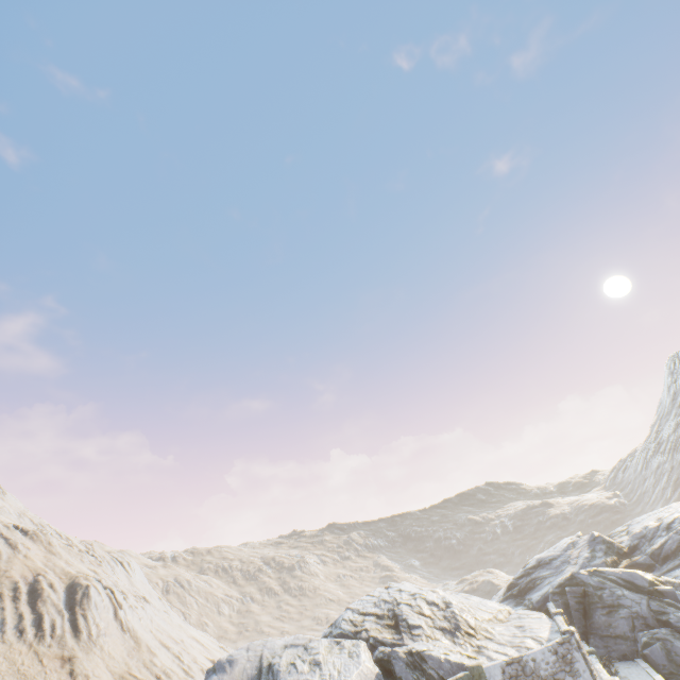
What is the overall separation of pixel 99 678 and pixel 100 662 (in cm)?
182

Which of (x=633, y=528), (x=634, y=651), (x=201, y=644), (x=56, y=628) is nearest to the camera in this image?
(x=634, y=651)

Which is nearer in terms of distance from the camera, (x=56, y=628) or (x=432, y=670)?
(x=432, y=670)

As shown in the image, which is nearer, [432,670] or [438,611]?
[432,670]

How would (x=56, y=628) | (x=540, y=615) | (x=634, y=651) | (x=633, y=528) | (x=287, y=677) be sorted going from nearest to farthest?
(x=287, y=677) → (x=634, y=651) → (x=540, y=615) → (x=56, y=628) → (x=633, y=528)

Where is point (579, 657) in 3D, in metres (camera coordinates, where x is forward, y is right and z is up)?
(17.33, 12.21, -16.16)

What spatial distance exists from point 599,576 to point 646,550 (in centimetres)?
918

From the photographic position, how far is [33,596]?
31.9 metres

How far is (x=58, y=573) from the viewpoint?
36.7m

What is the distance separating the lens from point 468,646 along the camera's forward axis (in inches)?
856

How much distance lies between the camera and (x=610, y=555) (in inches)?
1211

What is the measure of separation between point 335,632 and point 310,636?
3.00 m

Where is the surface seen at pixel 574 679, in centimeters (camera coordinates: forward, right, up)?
(1675, 1154, -1672)

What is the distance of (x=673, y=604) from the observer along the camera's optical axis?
75.4 ft

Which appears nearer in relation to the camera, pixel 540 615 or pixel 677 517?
pixel 540 615

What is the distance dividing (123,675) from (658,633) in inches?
1552

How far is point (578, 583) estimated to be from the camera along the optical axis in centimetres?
2619

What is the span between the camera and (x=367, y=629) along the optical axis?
23016 mm

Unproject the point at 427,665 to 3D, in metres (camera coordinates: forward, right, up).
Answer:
(18.19, 4.69, -17.42)

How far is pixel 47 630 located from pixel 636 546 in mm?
53555

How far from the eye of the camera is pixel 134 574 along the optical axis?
216ft

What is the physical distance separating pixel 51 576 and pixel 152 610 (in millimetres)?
13697

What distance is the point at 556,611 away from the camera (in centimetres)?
2280
